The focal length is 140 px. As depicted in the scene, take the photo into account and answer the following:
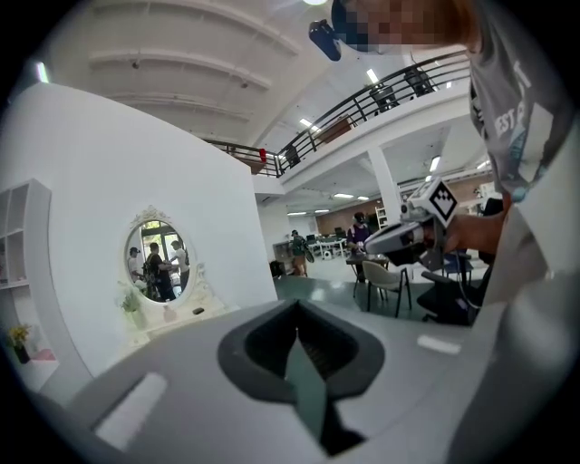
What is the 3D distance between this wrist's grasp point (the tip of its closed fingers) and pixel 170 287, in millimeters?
1146

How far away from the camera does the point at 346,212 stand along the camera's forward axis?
536.9cm

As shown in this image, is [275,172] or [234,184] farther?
[275,172]

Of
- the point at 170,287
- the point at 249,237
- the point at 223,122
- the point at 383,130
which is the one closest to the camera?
the point at 170,287

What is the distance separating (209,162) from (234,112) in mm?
4438

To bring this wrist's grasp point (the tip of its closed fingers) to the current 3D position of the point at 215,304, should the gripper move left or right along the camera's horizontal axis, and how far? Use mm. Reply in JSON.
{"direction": "left", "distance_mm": 587}

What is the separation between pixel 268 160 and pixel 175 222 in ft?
12.631

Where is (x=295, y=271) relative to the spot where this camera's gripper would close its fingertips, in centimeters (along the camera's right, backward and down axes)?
(9.7, -449.8, 131.0)

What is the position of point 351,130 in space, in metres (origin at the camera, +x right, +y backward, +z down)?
(1.222, -2.340, -2.148)

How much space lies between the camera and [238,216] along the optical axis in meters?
1.254

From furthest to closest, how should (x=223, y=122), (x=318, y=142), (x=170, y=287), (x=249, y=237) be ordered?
(x=223, y=122) → (x=318, y=142) → (x=249, y=237) → (x=170, y=287)

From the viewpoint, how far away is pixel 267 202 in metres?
4.672

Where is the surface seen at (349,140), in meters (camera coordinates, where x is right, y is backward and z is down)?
(1.180, -2.422, -1.913)

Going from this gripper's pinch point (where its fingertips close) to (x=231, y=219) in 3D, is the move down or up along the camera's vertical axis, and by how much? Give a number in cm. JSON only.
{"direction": "up", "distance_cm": 16.8}

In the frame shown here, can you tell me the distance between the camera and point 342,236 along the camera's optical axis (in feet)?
16.851

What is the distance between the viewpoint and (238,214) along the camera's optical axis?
1.258 m

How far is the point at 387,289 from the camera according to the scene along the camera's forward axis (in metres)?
1.289

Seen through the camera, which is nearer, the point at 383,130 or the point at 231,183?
the point at 231,183

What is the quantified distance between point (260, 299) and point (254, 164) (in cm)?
346.9

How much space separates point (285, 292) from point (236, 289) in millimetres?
2151

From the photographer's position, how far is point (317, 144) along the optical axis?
3130mm

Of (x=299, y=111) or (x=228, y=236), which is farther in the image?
(x=299, y=111)

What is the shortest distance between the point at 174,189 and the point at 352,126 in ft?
11.535

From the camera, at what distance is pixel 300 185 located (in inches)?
145.44

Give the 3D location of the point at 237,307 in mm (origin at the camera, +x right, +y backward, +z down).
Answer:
(-471, -1035, 648)

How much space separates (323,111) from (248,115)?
2.603 meters

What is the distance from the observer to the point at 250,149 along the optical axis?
3435 millimetres
